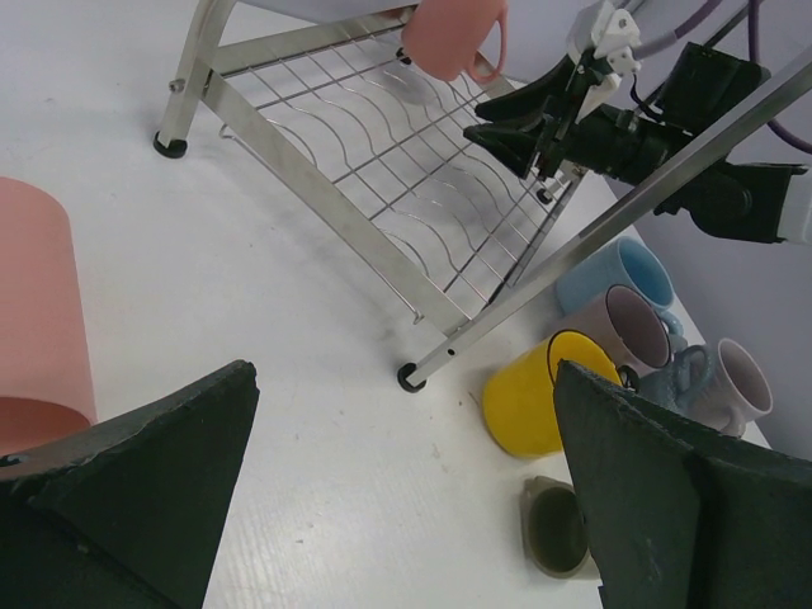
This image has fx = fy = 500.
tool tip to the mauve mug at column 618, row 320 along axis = 22.2 cm.
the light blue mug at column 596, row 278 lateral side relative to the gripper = Right.
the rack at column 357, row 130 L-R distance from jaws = Left: 5.7 cm.
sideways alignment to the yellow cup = Right: 8.5 cm.
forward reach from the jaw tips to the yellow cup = 11.5 cm.
